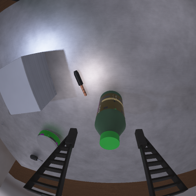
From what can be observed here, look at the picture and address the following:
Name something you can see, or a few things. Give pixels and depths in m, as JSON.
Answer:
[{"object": "screwdriver", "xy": [34, 158], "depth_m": 0.449}, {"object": "bottle", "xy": [110, 119], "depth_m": 0.178}, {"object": "plug", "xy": [79, 81], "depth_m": 0.258}, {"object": "can", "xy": [47, 140], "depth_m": 0.333}, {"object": "box", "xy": [26, 84], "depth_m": 0.193}]

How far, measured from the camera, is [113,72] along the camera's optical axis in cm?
25.1

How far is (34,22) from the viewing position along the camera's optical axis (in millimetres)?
212

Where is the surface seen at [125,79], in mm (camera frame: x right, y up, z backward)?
(62, 43, -254)

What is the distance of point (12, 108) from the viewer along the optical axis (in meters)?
0.23

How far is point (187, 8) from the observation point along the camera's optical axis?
0.15 meters

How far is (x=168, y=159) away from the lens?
0.38 m

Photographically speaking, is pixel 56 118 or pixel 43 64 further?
pixel 56 118

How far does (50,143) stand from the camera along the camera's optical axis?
1.107 ft

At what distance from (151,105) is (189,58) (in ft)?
0.53

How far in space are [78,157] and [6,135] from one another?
399mm

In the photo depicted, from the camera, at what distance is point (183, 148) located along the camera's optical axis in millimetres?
340

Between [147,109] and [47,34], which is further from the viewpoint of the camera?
[147,109]

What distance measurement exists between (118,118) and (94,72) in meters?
0.12

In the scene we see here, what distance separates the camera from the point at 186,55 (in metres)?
0.20

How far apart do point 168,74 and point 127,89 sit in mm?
109

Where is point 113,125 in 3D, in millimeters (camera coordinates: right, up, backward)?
(23, -43, -172)
